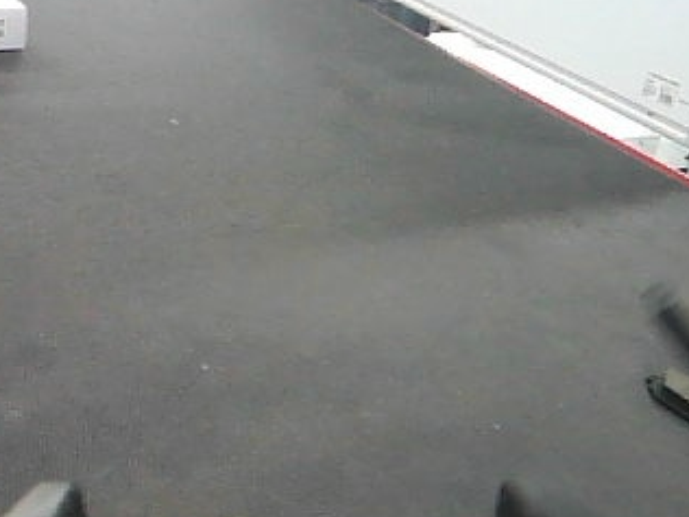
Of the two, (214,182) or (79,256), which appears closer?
(79,256)

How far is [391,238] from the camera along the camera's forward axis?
86.5 centimetres

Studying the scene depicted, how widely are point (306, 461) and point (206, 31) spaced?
0.833m

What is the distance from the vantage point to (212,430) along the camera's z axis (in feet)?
1.952

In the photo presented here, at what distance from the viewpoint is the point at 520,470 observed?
61.5cm

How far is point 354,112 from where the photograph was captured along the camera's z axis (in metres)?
1.134

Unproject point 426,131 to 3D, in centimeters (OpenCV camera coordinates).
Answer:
(8.3, -13.0, 111.4)

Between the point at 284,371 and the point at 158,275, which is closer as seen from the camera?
the point at 284,371

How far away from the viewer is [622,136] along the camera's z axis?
1.231 m

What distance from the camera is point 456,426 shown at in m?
0.643

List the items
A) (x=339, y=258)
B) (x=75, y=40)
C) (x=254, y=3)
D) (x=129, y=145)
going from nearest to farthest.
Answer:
(x=339, y=258)
(x=129, y=145)
(x=75, y=40)
(x=254, y=3)

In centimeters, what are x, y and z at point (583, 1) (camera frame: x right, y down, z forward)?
(27.3, -29.6, 126.3)

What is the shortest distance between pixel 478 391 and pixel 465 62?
0.769 m

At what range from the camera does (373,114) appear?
1136 millimetres

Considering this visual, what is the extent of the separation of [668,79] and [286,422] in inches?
28.69

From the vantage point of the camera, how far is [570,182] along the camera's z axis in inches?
41.27

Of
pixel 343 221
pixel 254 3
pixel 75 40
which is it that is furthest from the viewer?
pixel 254 3

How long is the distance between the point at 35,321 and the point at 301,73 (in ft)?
2.067

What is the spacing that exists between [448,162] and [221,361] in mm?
451

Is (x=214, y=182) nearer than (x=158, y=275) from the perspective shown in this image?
No

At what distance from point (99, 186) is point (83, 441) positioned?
1.109ft

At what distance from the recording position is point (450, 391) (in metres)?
0.675

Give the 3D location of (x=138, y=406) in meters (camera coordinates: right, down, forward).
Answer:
(-0.117, 0.084, 0.602)
